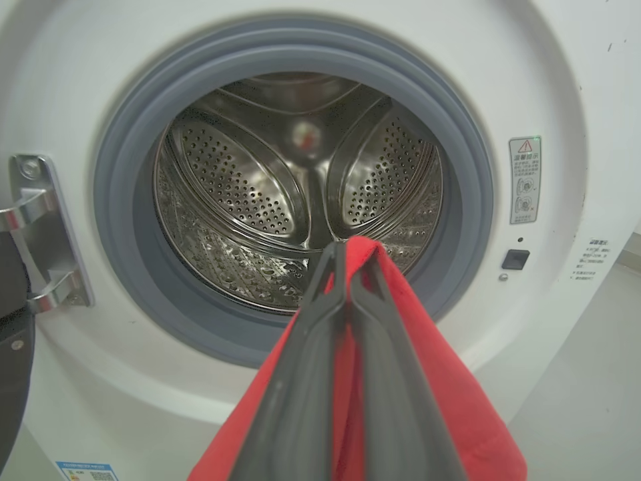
What's the depth to the point at (137,262) (mm)?
Answer: Approx. 305 millimeters
What's the camera depth reading for the point at (332,67) (mm)?
Answer: Approx. 221 millimeters
what is distance of the point at (171,287) to the camera
Use mm.
Answer: Approx. 352 millimeters
What's the distance from my viewpoint to the point at (380,125) (mm)?
Answer: Approx. 621 millimeters
which one is more distant the point at (237,97) or the point at (71,106)
Answer: The point at (237,97)
Let me know the depth of the point at (344,171). Use mm.
Answer: Approx. 669 millimeters
